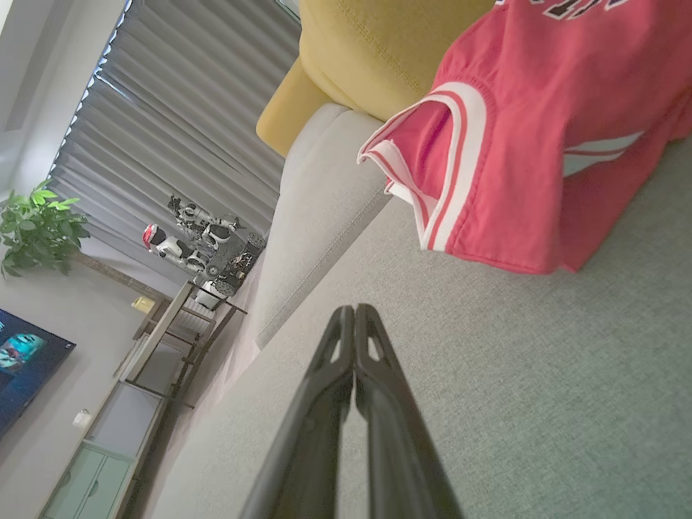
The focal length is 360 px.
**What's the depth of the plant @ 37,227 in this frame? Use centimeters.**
303.4 centimeters

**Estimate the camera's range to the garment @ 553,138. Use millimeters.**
145 millimeters

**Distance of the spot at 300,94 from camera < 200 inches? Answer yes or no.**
Yes

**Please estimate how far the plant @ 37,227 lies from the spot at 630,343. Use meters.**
4.008 meters

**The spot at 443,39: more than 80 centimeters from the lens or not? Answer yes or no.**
No

